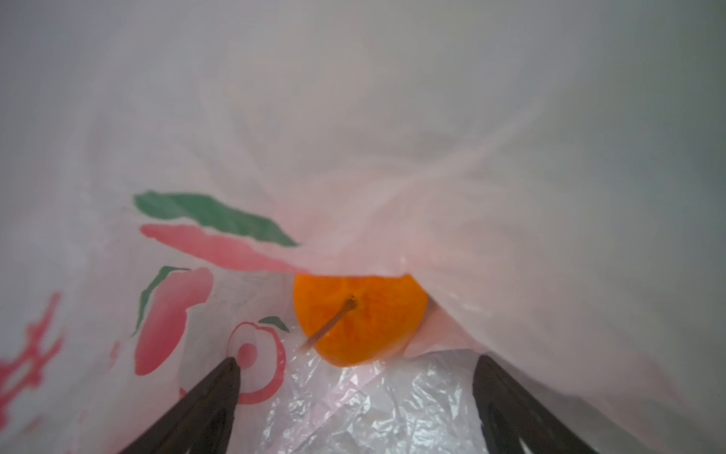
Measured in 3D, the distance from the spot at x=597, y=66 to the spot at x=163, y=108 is 30.6 cm.
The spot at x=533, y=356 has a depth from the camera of 11.5 cm.
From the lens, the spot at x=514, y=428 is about 7.2 cm away.
